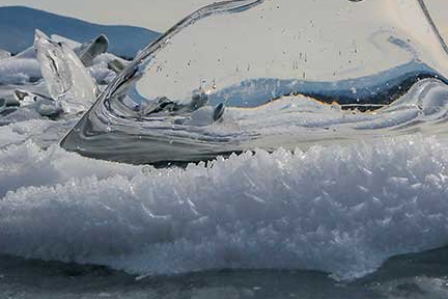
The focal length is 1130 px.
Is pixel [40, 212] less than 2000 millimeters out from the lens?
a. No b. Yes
b. Yes
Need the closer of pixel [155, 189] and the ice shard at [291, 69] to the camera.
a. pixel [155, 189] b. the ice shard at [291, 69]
a. pixel [155, 189]
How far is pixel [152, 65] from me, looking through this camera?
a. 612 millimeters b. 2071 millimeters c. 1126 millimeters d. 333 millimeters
c. 1126 millimeters
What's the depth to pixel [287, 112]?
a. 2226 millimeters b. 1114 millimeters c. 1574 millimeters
b. 1114 millimeters
